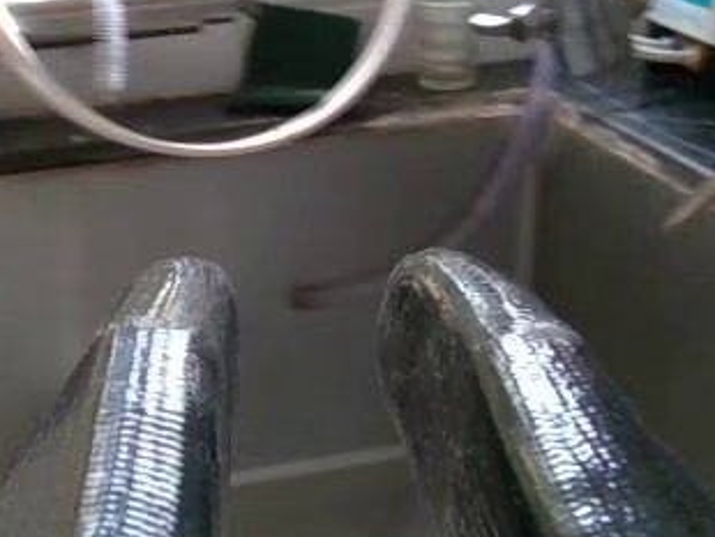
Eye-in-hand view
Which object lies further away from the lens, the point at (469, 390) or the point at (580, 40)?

point at (580, 40)

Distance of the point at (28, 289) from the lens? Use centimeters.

49.0

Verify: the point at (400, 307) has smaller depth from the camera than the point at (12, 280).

yep

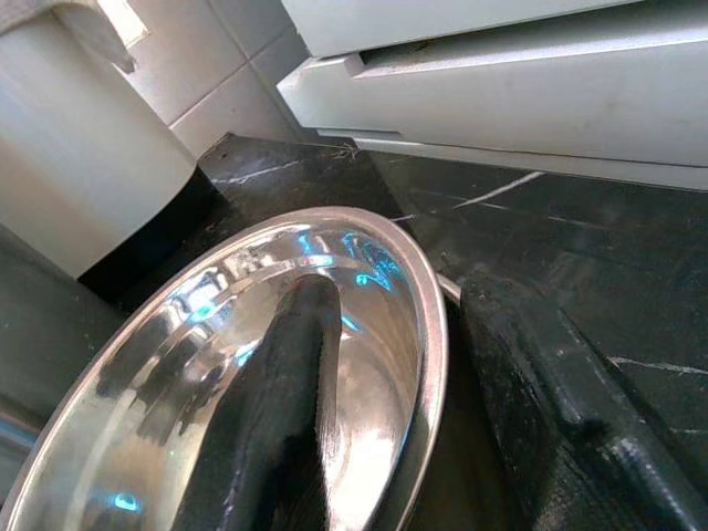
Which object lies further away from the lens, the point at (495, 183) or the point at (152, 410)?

point at (495, 183)

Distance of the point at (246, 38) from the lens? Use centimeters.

51.0

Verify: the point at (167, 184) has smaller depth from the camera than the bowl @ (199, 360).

nope

